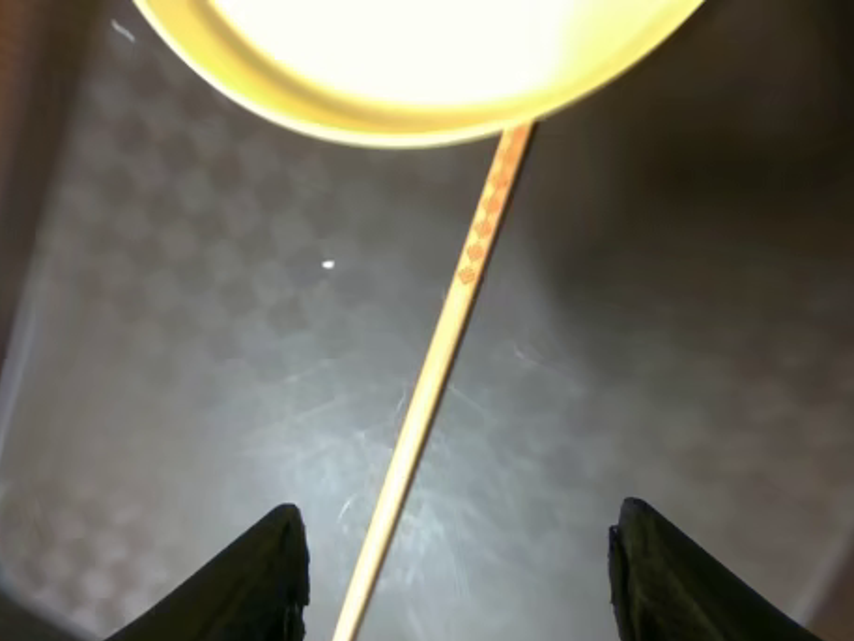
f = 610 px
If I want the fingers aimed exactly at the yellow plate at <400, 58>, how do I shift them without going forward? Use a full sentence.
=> The gripper is lined up with the yellow plate at <400, 58> once it moves 1.5cm to the left and 7.1cm up.
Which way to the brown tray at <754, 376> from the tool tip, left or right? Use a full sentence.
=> In the photo, the brown tray at <754, 376> is found to the right of the gripper.
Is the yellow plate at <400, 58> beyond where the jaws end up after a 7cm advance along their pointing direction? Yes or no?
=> yes
